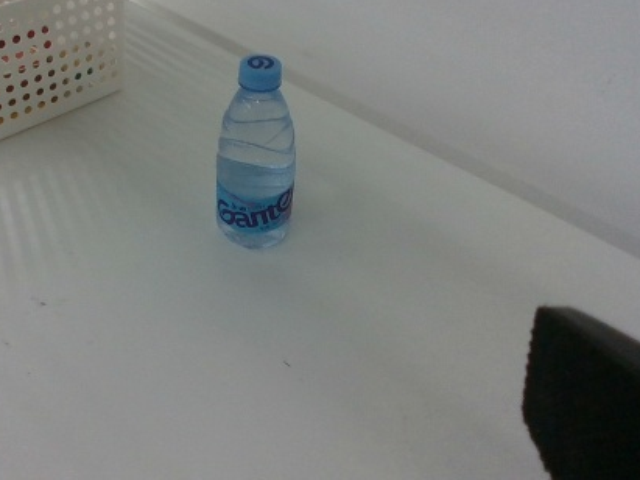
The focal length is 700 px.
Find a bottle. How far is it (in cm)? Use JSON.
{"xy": [256, 147], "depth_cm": 53.8}
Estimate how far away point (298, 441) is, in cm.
47.5
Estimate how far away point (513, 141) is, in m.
0.706
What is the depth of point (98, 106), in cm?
76.2
